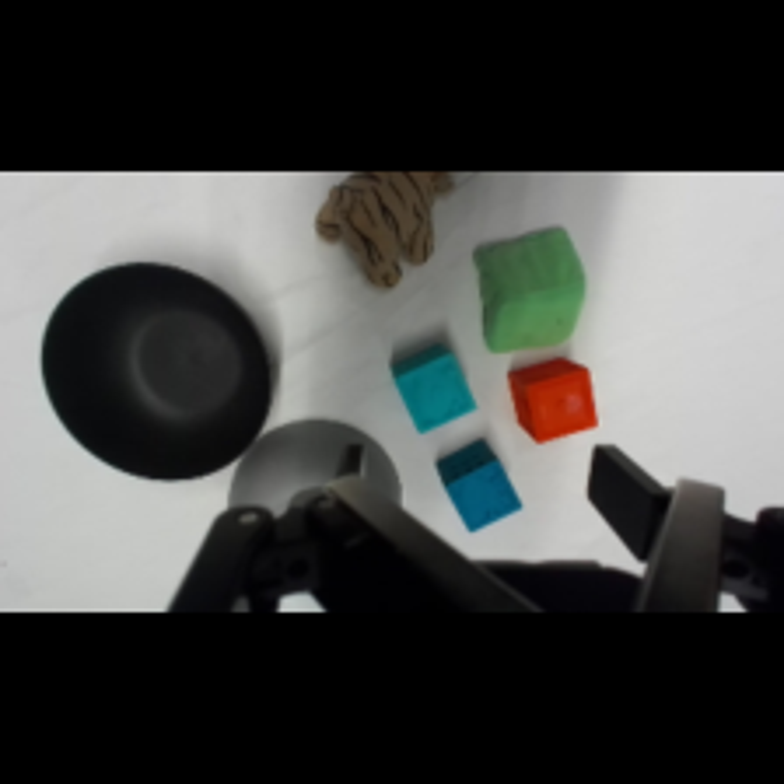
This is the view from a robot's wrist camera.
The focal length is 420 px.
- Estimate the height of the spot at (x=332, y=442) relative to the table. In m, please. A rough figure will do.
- about 0.02 meters
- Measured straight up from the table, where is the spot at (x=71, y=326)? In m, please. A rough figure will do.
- about 0.04 meters
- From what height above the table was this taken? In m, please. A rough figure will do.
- about 0.40 meters
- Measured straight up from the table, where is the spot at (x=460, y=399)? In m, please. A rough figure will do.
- about 0.05 meters
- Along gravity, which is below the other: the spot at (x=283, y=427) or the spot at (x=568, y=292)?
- the spot at (x=283, y=427)
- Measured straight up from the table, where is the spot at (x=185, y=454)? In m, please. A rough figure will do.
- about 0.03 meters
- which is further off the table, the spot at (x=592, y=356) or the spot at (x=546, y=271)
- the spot at (x=546, y=271)
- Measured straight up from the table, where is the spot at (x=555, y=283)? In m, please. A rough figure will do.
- about 0.05 meters
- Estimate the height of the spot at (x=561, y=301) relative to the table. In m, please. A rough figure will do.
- about 0.05 meters
